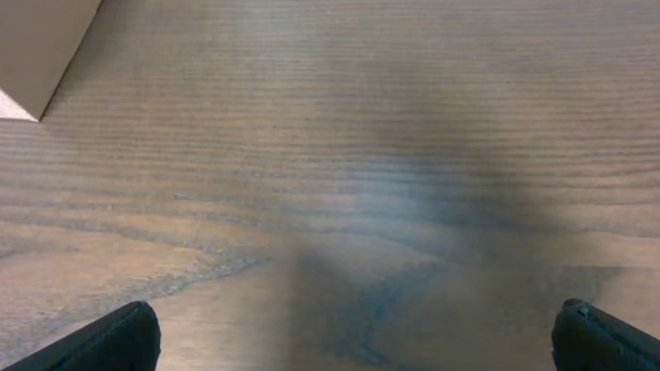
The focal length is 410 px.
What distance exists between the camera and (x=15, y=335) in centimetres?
17.7

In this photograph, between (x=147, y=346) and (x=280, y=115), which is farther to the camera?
(x=280, y=115)

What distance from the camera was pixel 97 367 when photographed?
0.08 m

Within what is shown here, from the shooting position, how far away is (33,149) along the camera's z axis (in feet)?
0.72

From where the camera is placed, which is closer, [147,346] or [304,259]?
[147,346]

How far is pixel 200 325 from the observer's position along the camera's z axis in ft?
0.57

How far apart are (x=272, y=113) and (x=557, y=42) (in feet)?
0.57

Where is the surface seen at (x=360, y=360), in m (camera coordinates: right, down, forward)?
(0.013, 0.071, 0.165)

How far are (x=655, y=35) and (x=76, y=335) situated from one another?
316 mm

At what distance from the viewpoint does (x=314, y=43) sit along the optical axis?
245 millimetres

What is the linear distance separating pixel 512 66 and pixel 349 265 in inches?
5.94

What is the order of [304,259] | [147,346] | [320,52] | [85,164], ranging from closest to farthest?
1. [147,346]
2. [304,259]
3. [85,164]
4. [320,52]

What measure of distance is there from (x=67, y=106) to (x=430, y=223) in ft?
0.68

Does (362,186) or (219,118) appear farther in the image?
(219,118)

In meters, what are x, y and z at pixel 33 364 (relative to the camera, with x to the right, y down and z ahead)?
(-0.047, 0.029, 0.068)

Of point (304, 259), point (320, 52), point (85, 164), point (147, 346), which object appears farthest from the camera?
point (320, 52)

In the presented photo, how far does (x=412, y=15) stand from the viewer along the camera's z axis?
0.829ft

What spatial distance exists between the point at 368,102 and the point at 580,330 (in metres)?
0.16

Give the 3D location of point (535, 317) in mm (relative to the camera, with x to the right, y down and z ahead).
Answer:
(87, 56, 168)

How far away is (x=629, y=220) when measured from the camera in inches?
7.25

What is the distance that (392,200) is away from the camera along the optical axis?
0.20 metres

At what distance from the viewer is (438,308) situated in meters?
0.17

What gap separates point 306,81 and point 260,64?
3.1 cm
